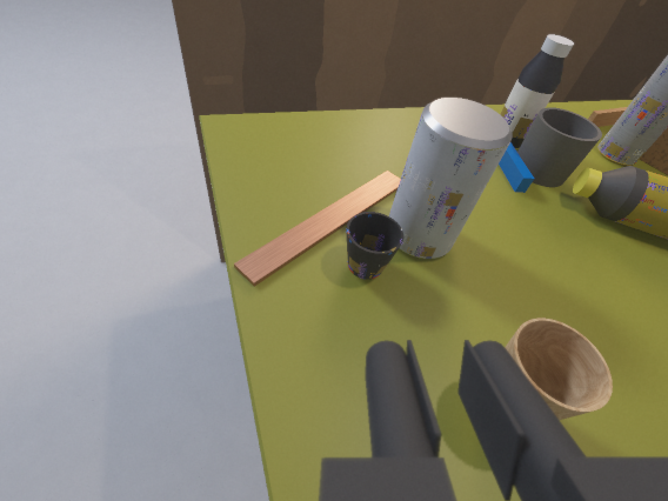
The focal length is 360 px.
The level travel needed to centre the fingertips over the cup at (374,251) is 14.9cm.
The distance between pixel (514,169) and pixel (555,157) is 4.4cm.
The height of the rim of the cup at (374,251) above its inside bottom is 3.7cm.
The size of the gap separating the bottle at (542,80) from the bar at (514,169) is 1.9cm.
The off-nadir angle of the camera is 42 deg.
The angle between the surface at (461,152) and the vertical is 1 deg.
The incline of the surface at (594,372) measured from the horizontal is 84 deg.
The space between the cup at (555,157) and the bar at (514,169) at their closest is 0.5cm.
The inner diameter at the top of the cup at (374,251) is 4.2cm.
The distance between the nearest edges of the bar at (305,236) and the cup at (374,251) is 2.8cm.
